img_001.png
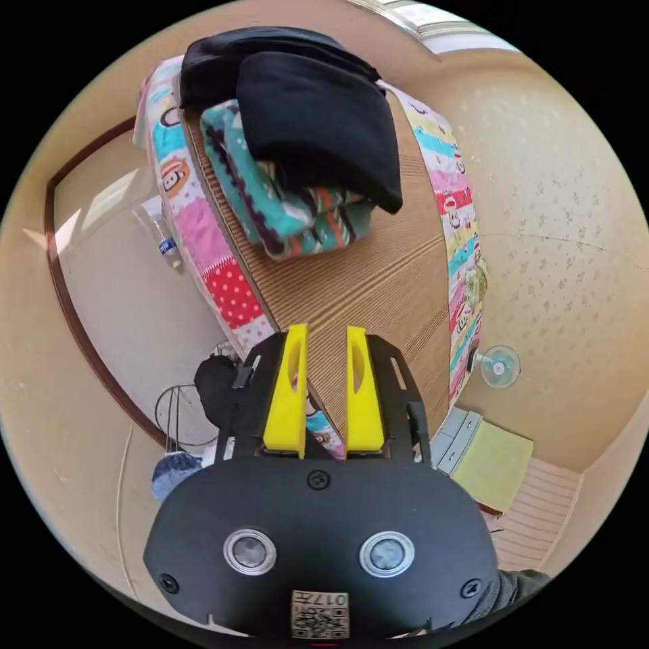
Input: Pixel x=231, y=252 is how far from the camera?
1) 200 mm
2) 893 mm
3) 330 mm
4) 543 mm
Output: 3
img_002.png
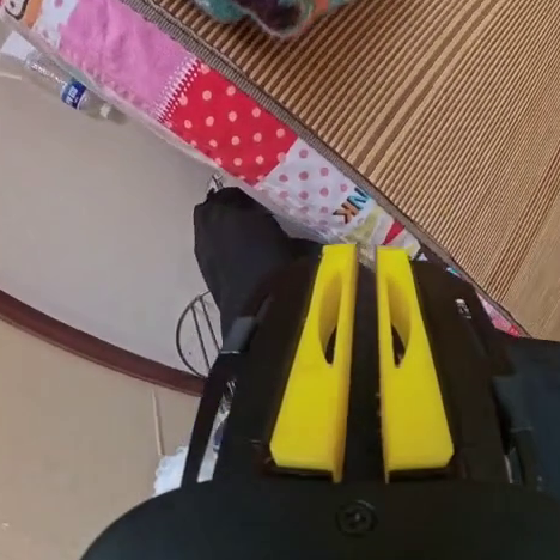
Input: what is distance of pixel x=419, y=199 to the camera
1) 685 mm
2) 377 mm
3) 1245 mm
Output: 2
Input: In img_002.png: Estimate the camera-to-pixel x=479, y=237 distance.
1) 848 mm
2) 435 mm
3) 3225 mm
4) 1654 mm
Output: 2
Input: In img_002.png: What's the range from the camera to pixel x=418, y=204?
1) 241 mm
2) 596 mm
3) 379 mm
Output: 3
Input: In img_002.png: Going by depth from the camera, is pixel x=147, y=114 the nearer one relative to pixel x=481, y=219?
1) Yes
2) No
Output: 1
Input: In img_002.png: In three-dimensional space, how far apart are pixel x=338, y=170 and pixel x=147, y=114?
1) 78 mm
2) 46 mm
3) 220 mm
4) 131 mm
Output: 3
